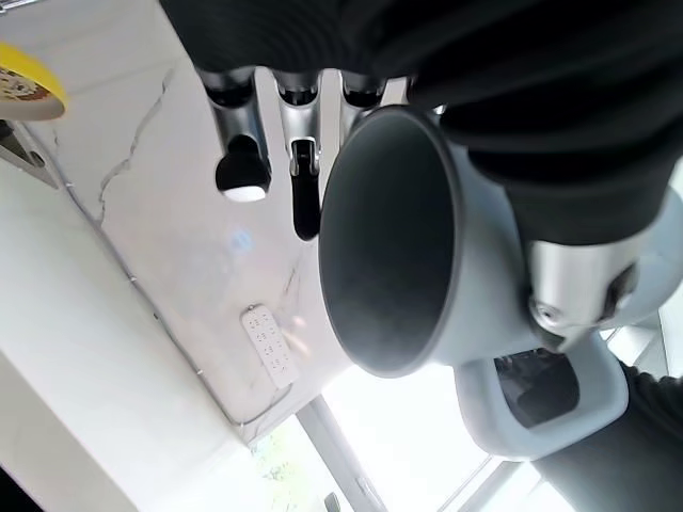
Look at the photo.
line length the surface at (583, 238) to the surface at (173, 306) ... 73.2 centimeters
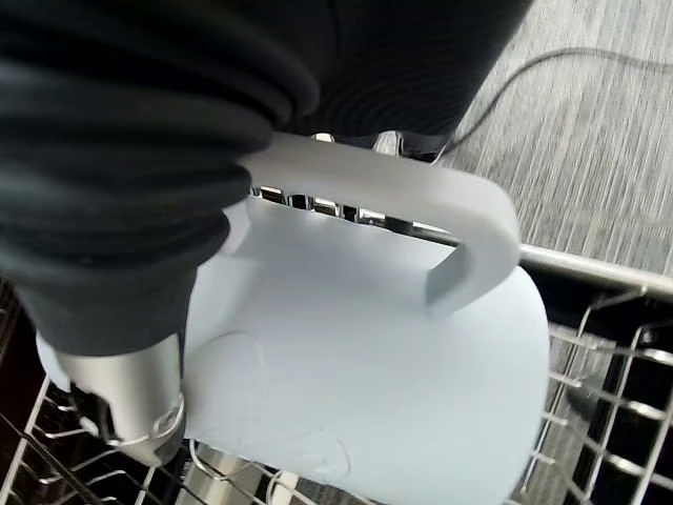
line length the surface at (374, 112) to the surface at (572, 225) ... 60.5 centimeters
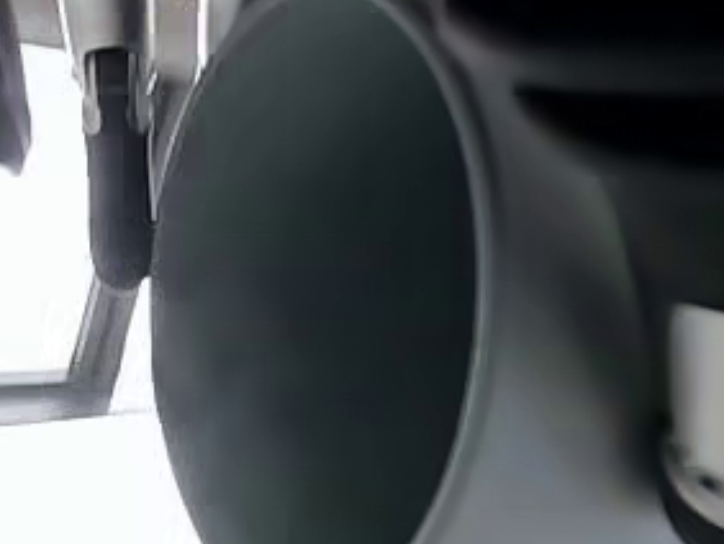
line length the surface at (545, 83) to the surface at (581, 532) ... 5.4 centimeters
